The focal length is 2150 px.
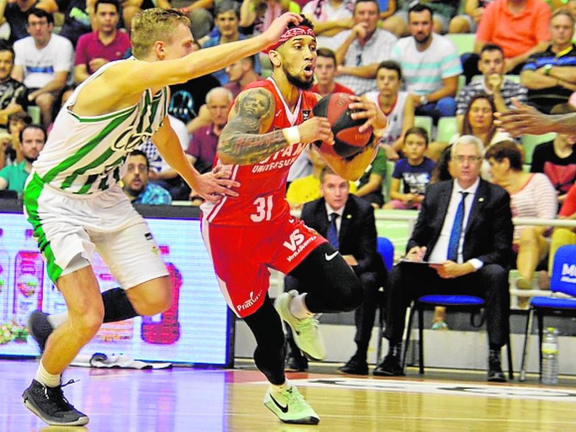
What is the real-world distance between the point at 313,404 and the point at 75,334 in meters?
2.90

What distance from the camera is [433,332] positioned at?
1922cm

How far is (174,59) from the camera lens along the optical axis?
1075cm

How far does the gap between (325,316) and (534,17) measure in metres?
4.56

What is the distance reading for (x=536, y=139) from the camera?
68.4 feet

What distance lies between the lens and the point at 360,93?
2269cm

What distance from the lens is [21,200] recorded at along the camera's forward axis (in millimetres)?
18319

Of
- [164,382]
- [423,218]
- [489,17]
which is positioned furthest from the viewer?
[489,17]

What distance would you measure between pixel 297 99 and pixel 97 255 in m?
6.31

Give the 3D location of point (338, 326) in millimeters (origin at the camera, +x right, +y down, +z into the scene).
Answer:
(458, 1005, 19627)

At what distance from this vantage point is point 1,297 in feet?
59.0

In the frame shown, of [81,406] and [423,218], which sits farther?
[423,218]

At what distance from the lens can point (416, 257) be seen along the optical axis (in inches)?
712

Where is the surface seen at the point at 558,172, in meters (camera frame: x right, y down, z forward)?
(2.46, -0.39, 19.62)

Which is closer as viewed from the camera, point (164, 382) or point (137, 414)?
point (137, 414)

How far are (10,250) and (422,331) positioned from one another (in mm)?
3554

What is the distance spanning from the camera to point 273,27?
970cm

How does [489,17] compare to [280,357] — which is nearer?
[280,357]

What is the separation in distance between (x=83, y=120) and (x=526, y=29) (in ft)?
40.3

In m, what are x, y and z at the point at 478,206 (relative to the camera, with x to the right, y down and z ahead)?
(1.60, -0.08, 18.07)

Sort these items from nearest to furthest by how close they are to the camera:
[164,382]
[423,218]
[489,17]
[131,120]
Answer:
[131,120], [164,382], [423,218], [489,17]

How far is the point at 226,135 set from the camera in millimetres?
10981

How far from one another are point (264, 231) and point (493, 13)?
442 inches
